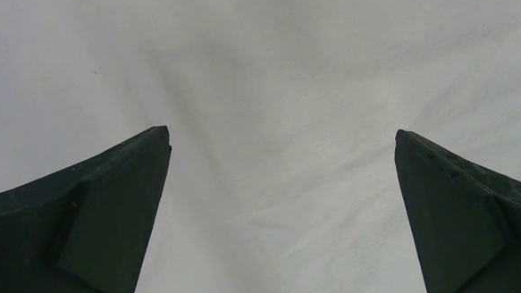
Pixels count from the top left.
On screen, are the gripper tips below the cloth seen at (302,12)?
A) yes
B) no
A) yes
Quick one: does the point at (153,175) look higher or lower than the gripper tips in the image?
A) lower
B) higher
A) lower
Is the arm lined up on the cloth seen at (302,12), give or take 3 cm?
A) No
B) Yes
A) No
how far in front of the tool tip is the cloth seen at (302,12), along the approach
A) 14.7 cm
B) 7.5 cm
A) 14.7 cm
